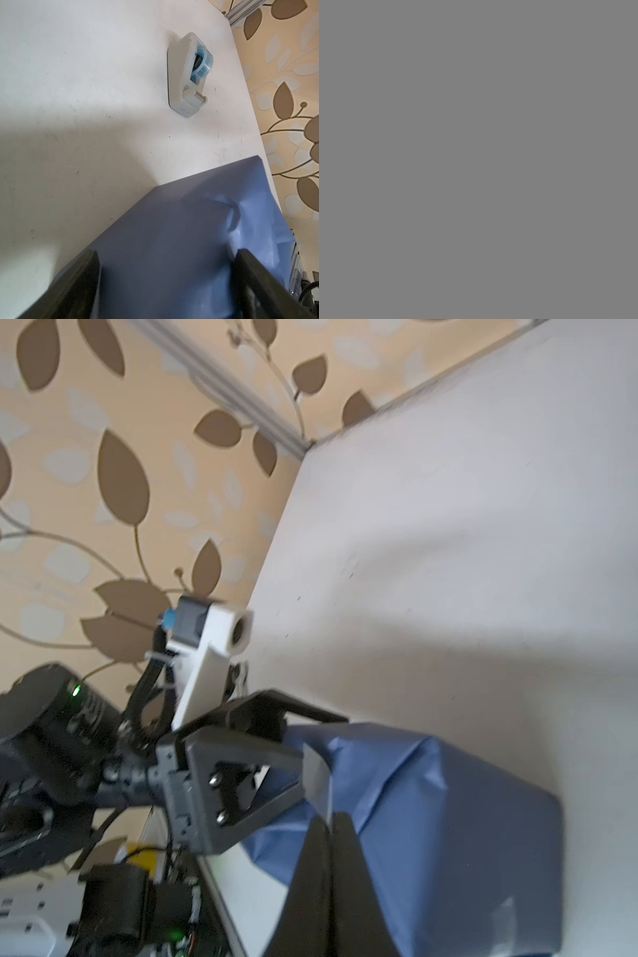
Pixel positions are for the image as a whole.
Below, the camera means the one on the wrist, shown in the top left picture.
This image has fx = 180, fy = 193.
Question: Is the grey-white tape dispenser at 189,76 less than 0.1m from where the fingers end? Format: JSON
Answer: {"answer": false}

